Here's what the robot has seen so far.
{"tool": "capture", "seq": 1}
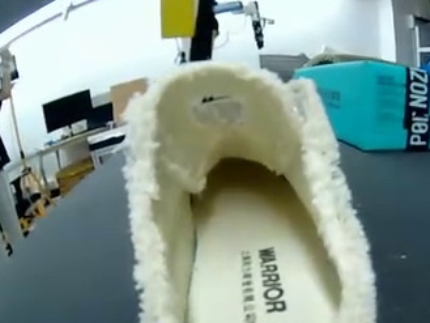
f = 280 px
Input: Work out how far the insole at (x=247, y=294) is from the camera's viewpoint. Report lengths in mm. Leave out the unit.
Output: 97
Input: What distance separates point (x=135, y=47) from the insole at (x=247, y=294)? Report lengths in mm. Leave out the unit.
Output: 3454
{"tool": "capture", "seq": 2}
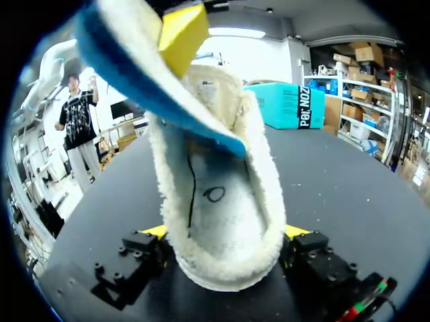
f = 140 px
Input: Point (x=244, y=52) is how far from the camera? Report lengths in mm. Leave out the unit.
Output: 2526
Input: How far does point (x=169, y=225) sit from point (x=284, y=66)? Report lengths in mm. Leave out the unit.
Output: 4386
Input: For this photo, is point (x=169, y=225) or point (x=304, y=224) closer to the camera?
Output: point (x=169, y=225)
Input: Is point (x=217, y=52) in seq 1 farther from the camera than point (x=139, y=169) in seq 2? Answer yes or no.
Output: Yes
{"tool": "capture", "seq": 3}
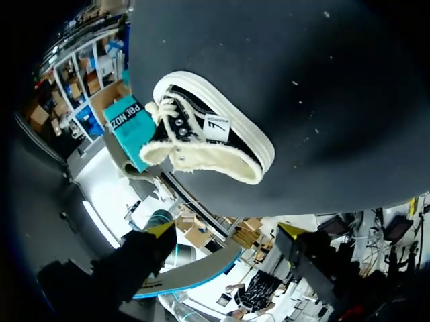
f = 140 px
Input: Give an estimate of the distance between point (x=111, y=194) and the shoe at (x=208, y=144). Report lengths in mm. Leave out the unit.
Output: 3820
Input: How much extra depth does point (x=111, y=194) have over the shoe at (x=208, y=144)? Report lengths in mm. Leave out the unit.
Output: 2511
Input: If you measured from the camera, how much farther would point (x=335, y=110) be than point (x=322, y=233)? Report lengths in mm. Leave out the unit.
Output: 38
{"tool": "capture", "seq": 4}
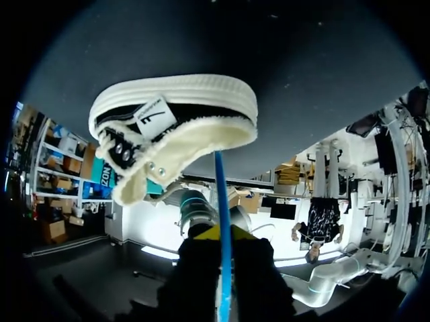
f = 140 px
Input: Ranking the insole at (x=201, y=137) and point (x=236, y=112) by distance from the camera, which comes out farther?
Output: insole at (x=201, y=137)
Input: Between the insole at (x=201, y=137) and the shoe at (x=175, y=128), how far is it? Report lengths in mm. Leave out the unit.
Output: 64
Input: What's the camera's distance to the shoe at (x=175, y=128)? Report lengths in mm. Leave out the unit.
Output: 110
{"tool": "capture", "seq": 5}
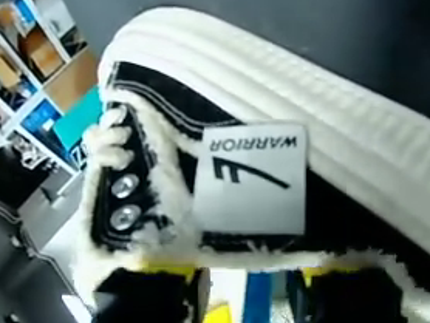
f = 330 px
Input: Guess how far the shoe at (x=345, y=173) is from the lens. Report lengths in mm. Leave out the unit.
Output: 91
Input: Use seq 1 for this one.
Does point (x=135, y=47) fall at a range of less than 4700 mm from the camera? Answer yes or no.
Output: Yes
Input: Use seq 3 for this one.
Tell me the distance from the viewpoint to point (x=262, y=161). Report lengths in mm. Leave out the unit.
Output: 192
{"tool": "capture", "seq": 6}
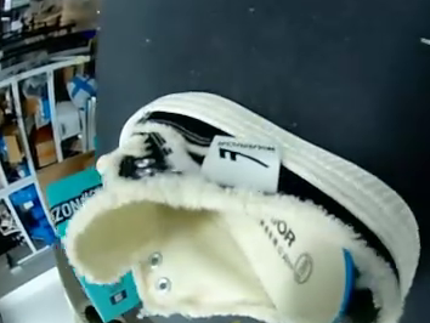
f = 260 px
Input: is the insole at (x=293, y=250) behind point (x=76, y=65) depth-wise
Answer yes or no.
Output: No
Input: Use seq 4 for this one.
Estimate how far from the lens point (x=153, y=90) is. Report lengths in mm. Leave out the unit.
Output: 109
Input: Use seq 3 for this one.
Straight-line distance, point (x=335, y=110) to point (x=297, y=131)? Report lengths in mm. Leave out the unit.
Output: 59
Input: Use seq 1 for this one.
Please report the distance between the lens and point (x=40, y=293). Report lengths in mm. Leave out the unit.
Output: 162
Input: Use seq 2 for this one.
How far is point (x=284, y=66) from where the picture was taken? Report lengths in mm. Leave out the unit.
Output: 2838
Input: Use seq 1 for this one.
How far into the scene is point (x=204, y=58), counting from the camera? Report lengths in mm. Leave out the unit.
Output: 250
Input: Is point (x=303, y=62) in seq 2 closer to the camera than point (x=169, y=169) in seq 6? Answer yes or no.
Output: No
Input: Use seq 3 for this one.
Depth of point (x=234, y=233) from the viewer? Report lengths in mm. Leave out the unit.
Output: 2788
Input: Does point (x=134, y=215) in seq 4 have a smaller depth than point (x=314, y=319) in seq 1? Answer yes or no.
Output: No
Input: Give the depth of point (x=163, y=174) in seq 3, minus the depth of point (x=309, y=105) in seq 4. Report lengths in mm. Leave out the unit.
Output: 1301
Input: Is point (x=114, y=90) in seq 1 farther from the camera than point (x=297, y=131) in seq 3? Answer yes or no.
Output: Yes
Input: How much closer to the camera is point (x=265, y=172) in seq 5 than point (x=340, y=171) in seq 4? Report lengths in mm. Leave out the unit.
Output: 2285
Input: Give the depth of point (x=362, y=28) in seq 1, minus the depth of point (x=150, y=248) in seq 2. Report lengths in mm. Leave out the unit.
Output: 3107
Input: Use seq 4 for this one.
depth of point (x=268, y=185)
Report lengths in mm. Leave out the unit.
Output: 1400
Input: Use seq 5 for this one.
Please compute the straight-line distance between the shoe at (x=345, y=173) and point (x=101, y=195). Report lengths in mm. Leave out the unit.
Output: 96
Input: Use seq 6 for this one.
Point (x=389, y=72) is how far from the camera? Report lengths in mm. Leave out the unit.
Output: 97
